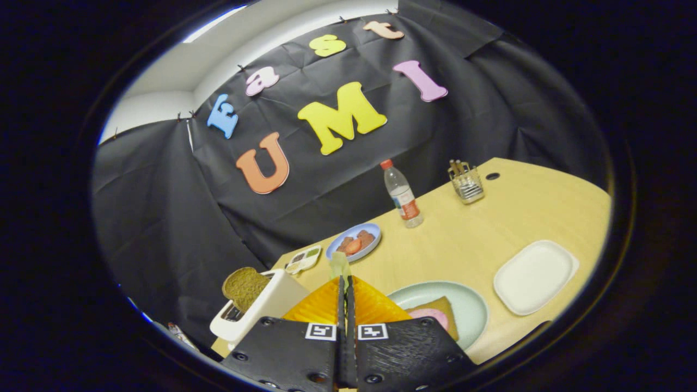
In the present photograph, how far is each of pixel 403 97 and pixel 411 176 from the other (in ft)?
1.51

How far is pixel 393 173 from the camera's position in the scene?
473 mm

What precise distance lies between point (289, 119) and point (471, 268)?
97.7 cm

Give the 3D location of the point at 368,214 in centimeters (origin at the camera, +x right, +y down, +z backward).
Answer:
(7.5, 8.8, -85.6)

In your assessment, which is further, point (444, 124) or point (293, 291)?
point (444, 124)

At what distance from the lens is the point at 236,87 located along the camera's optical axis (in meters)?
0.69

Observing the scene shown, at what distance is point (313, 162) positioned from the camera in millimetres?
820

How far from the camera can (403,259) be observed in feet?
1.28

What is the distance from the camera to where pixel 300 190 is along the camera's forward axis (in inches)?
33.39

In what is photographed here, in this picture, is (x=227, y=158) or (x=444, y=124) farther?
(x=227, y=158)

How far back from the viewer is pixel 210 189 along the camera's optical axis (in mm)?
797

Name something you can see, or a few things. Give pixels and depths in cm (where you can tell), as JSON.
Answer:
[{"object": "holder", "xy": [466, 183], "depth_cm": 43.5}, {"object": "pink round", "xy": [430, 312], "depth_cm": 18.0}, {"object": "blue dish", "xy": [354, 242], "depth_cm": 55.2}, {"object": "bottle", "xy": [402, 194], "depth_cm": 47.7}, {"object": "green plate", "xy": [472, 313]}, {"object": "white tray", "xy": [535, 276]}]

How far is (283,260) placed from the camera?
0.74m

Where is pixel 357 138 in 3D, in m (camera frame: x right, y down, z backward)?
(0.018, -0.326, -0.781)

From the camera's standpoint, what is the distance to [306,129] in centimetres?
78.3

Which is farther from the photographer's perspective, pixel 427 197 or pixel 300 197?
pixel 300 197

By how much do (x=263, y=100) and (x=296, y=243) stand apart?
37.73 inches

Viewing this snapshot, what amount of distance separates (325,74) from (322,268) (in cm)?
102.7
